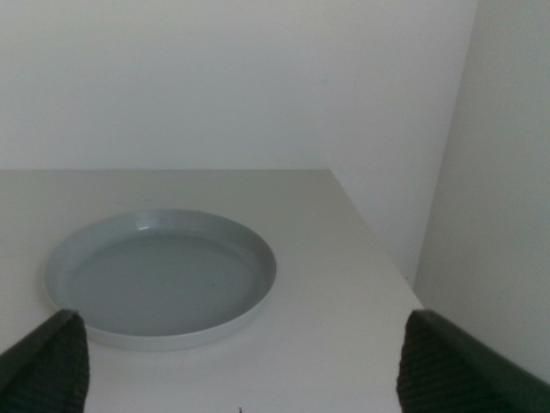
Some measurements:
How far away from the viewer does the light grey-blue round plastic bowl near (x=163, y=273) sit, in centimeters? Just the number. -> 43.9
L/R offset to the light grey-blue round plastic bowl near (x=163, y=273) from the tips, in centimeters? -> 5.4 left
